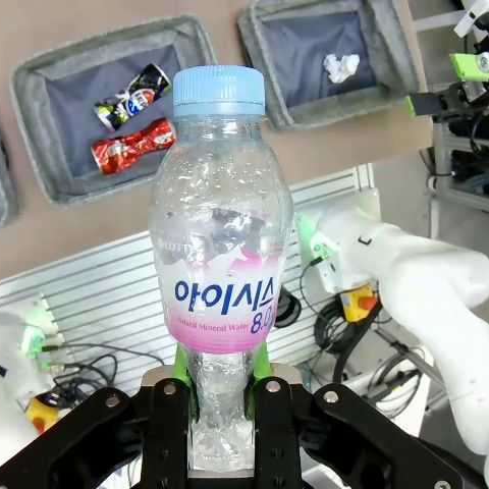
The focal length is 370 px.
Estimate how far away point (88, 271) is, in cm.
75.3
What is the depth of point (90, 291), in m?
0.768
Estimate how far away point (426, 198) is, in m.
1.758
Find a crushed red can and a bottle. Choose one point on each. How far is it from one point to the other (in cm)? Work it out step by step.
Crushed red can: pixel (116, 153), depth ≈ 51.3 cm
Bottle: pixel (220, 213), depth ≈ 9.8 cm
Gap in the image plane ≈ 18.1 cm
Depth gap = 51.3 − 9.8 = 41.5 cm
Straight-line distance = √(gap in the image plane² + depth gap²) = √(18.1² + 41.5²) = 45.3 cm
